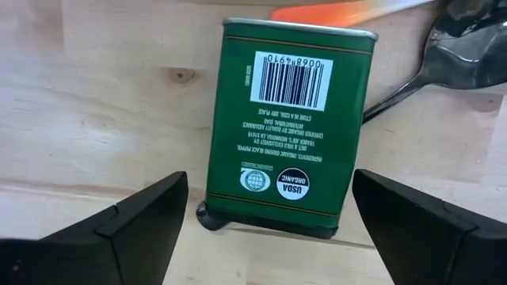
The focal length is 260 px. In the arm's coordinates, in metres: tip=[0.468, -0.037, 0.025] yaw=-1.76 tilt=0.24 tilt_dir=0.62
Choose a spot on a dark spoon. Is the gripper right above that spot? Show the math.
Dark spoon: at (464, 47)
Going straight down, the gripper lands at: (277, 184)
Gap right in the image: about 0.075 m
Gap up in the image: about 0.057 m
Image right, in the arm's axes = (cos(yaw), sin(yaw)) = (cos(-1.76), sin(-1.76)) = (-0.188, -0.982)
Image up, in the arm's axes = (-sin(yaw), cos(yaw)) = (0.982, -0.188)
Move = gap right * image right + gap up * image up = 0.075 * (-0.188, -0.982) + 0.057 * (0.982, -0.188) = (0.042, -0.084) m
New position = tip + move = (0.468, -0.037) + (0.042, -0.084) = (0.510, -0.121) m
Length of the move = sqrt(0.042^2 + (-0.084)^2) = 0.094 m
Lined up (within 0.02 m)? 0.094 >= 0.02, so no
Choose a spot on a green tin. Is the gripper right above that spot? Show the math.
Green tin: at (286, 126)
Going straight down, the gripper lands at: (277, 184)
Gap right in the image: about 0.003 m
Gap up in the image: about 0.025 m
Image right, in the arm's axes = (cos(yaw), sin(yaw)) = (cos(-1.76), sin(-1.76)) = (-0.188, -0.982)
Image up, in the arm's axes = (-sin(yaw), cos(yaw)) = (0.982, -0.188)
Move = gap right * image right + gap up * image up = 0.003 * (-0.188, -0.982) + 0.025 * (0.982, -0.188) = (0.024, -0.008) m
New position = tip + move = (0.468, -0.037) + (0.024, -0.008) = (0.492, -0.045) m
Length of the move = sqrt(0.024^2 + (-0.008)^2) = 0.025 m
Lined up (within 0.02 m)? 0.025 >= 0.02, so no
